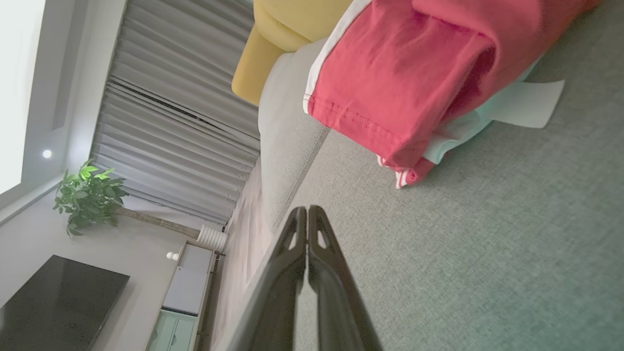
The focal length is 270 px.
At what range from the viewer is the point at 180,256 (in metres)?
2.716

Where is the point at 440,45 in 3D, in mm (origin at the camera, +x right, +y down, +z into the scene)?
(71, -72, 154)

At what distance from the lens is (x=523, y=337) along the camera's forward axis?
10.6cm

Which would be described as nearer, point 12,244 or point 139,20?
point 12,244

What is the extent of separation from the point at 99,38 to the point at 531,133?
3948 mm

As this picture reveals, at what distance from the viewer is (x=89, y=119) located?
3.123 meters

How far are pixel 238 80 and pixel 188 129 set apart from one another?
1.276 metres

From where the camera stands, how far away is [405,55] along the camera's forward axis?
162 mm

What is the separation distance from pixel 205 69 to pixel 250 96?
1.008 m

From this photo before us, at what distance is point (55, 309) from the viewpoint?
6.214 feet

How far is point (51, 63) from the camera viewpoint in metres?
2.512

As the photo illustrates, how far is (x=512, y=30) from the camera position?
0.398 feet

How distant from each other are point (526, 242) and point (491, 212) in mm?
22

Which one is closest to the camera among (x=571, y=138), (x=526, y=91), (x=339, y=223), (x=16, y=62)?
(x=571, y=138)

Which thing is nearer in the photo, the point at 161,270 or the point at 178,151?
the point at 161,270

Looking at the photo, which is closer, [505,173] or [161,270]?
[505,173]

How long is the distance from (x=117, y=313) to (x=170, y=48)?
2863 mm

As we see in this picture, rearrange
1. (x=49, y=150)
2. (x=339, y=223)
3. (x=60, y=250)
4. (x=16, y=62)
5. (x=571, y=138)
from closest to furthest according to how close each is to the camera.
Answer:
1. (x=571, y=138)
2. (x=339, y=223)
3. (x=16, y=62)
4. (x=60, y=250)
5. (x=49, y=150)

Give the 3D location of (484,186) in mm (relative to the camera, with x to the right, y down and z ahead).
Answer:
(93, 6, 147)

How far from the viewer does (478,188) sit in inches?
5.87

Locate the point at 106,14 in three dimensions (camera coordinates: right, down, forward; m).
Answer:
(-2.192, -1.728, 2.827)

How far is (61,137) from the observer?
3021 mm

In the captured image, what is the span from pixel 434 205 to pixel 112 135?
416.8cm
